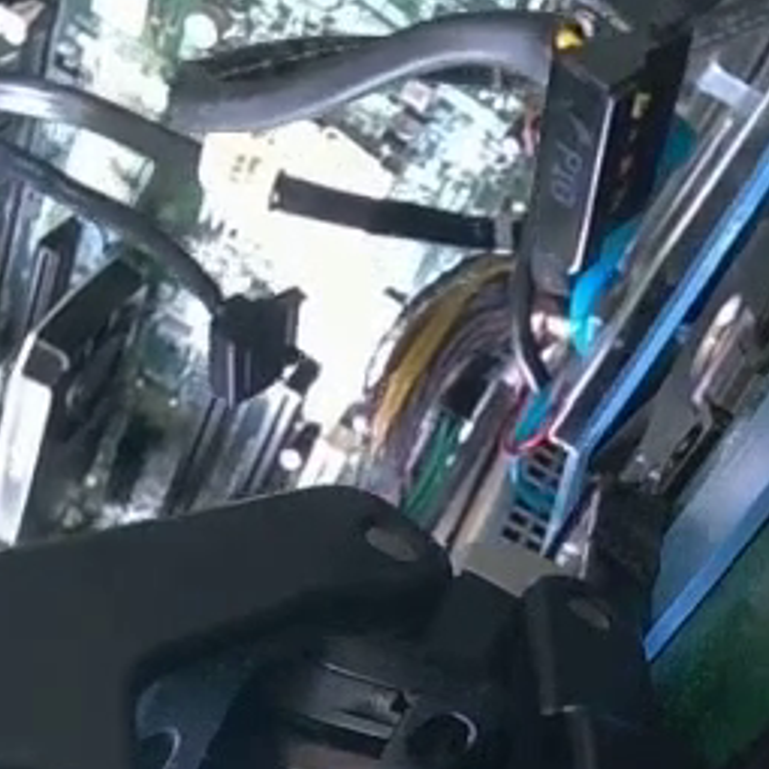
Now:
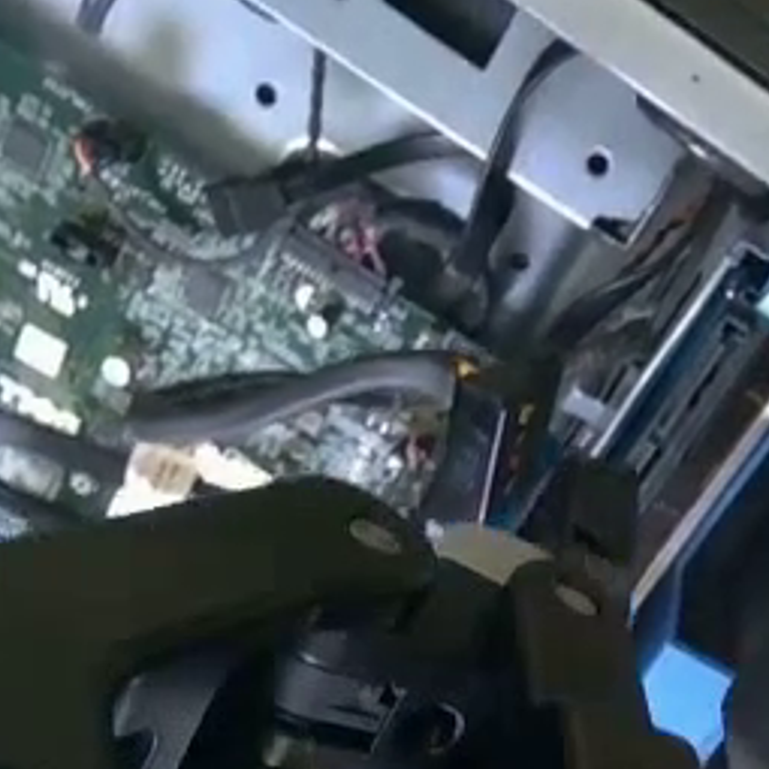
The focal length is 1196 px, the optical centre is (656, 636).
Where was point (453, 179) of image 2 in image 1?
out of view
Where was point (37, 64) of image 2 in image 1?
out of view
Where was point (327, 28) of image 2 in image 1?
out of view
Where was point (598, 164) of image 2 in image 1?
out of view
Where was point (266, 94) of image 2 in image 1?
out of view
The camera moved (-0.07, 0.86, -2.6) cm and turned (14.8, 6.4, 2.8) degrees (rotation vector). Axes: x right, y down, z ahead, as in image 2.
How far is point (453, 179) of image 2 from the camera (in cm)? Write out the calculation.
Same point in image 1: out of view, so can't triangulate
Depth by eye ~ 33.3 cm
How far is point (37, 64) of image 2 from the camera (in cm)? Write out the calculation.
Same point in image 1: out of view, so can't triangulate
Depth by eye ~ 31.9 cm
